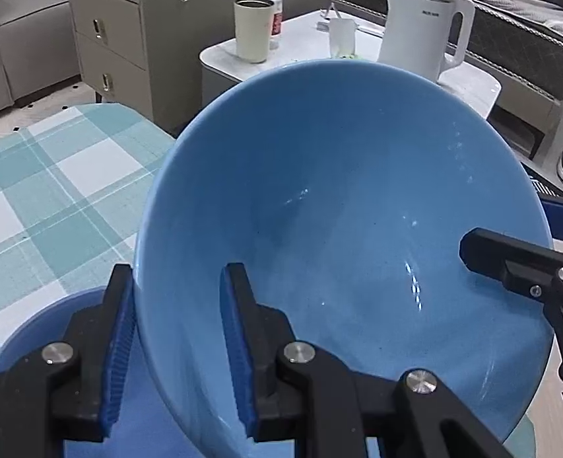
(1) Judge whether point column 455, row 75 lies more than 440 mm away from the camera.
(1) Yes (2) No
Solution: (1) Yes
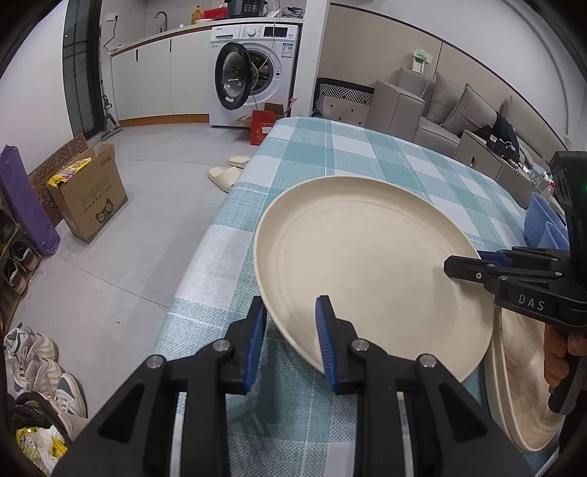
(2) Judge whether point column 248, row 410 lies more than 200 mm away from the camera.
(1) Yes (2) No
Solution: (2) No
